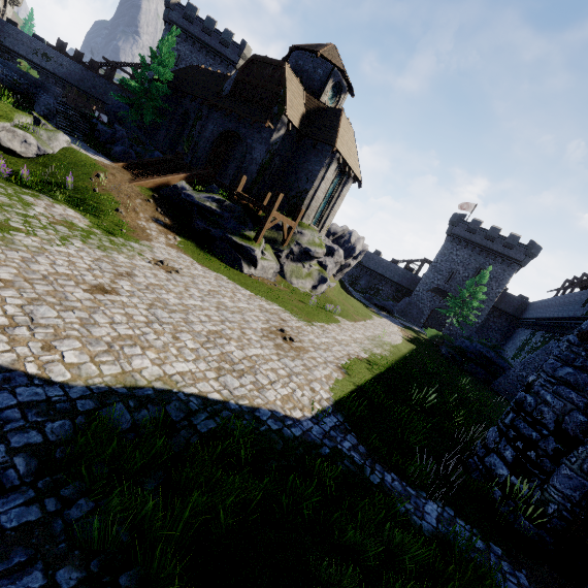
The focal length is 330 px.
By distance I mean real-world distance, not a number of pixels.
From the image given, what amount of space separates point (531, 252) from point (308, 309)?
4049 cm

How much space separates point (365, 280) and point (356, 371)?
153 feet

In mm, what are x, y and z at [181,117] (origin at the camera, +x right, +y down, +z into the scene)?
(-10609, -16480, 30849)

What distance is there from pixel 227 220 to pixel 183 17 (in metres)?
40.4

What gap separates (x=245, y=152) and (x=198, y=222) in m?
7.96

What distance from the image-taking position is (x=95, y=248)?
10.6 meters

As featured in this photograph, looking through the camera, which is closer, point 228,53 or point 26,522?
point 26,522

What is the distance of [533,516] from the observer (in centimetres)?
764

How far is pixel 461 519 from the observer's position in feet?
24.1

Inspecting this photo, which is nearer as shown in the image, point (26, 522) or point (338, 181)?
point (26, 522)

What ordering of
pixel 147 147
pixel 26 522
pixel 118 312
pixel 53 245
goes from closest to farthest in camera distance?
pixel 26 522 → pixel 118 312 → pixel 53 245 → pixel 147 147

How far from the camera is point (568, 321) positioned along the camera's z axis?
25892mm

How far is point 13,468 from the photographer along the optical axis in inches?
142

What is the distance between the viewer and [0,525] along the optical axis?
122 inches

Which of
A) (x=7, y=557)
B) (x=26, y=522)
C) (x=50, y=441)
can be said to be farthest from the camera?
(x=50, y=441)

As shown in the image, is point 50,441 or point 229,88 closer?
point 50,441

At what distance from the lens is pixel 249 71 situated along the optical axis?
24.0 meters

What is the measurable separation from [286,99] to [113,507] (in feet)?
79.9

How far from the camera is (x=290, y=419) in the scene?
730 cm

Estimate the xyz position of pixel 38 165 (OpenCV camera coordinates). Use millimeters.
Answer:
(-12090, -6053, 15266)

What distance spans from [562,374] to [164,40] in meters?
35.2

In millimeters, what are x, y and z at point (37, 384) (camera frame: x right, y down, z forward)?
(-3691, 1302, 4561)

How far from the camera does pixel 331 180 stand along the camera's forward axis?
26.2 m
